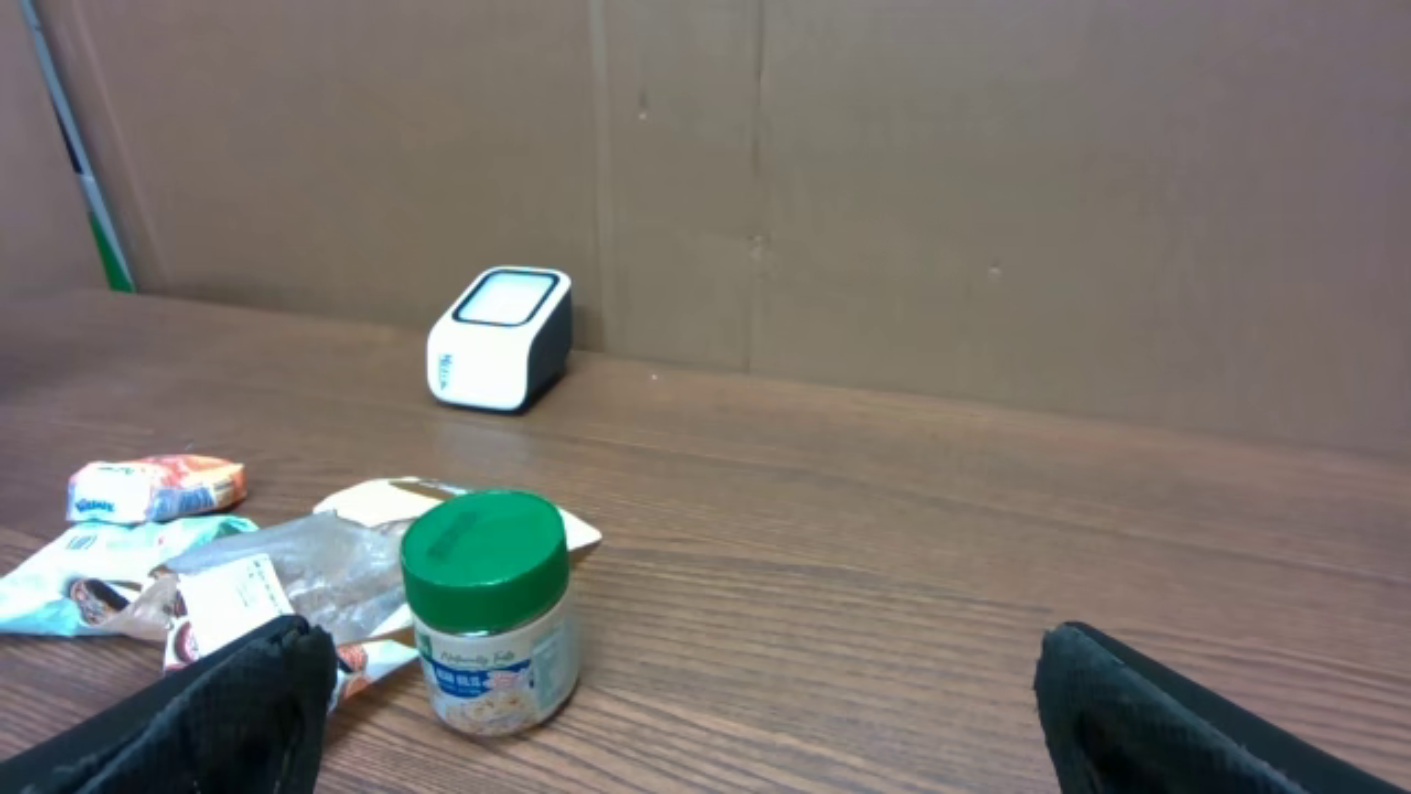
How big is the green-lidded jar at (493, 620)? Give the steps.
True size ≈ 10.0 cm
Edges: (474, 492), (511, 730)
Apparent size = √((511 − 474)² + (730 − 492)²) = 241 px
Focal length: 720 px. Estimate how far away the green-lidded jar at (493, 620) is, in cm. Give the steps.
Depth = focal length × true size / apparent size = 720 × 10.0 / 241 = 29.9 cm
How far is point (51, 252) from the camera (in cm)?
90.3
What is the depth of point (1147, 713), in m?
0.07
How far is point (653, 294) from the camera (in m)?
0.67
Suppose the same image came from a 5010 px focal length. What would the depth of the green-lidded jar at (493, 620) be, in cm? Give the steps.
Depth = focal length × true size / apparent size = 5010 × 10.0 / 241 = 207.9 cm
